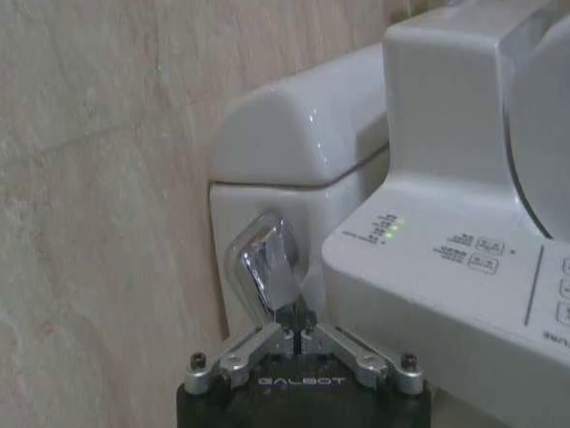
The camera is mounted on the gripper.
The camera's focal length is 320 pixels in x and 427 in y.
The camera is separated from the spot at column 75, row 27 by 25.6 cm.
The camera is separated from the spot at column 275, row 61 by 42.6 cm.
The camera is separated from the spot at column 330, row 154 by 24.8 cm.
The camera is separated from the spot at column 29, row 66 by 23.3 cm.
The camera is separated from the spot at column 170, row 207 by 31.1 cm.
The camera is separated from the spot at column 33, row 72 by 23.4 cm.
